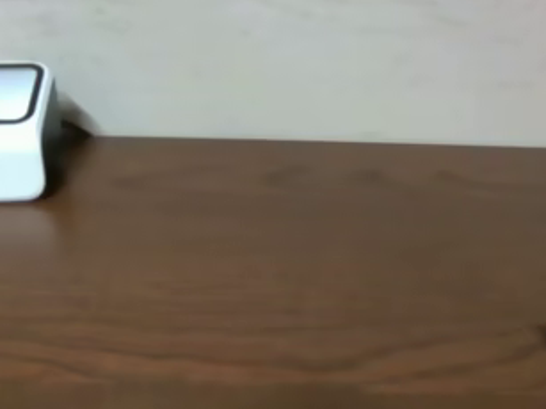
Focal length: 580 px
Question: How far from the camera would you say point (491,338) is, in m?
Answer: About 0.362 metres from the camera.

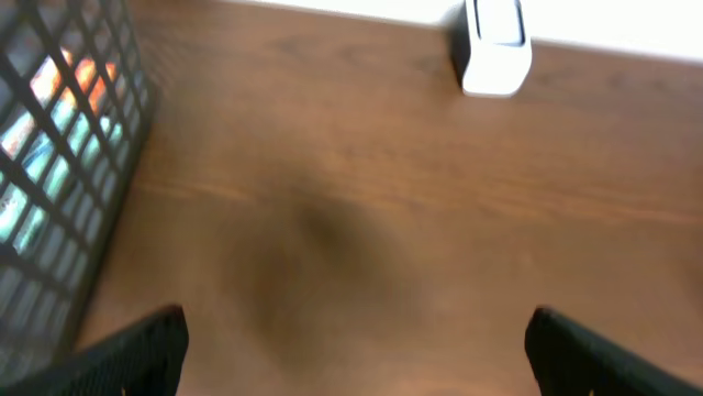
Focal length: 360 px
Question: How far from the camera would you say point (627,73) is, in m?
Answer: About 0.597 metres from the camera.

